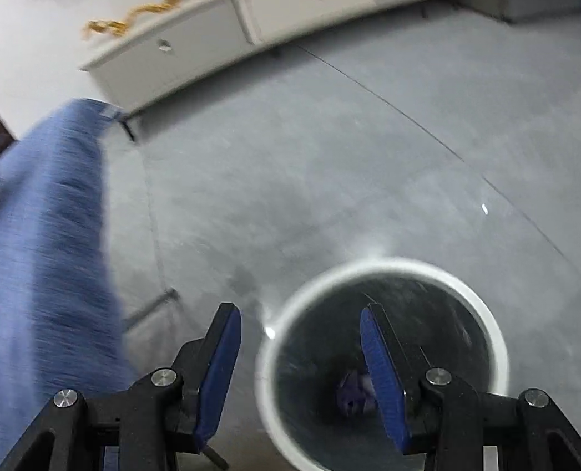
- From the camera's point of view, is pixel (361, 98) or pixel (500, 257) farther away?
- Pixel (361, 98), it's more distant.
- How far from the camera would you say pixel (291, 400) is? A rough figure will do.
- Looks like 344 millimeters.
- Of the two, pixel (85, 35) and pixel (436, 179), which one is farther back?
- Pixel (85, 35) is the more distant one.
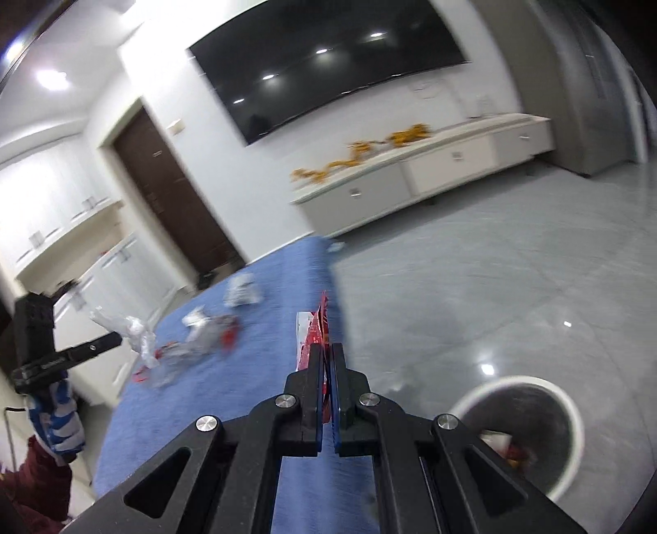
- From the camera's point of view, is pixel (188, 209) or pixel (458, 240) farther away?
- Pixel (188, 209), it's more distant.
- How far from the camera would you say pixel (440, 313) is? A rough figure will do.
- Looks like 819 millimeters.
- Of the two, pixel (368, 355) and pixel (224, 233), which one is farther back?
- Pixel (224, 233) is the more distant one.
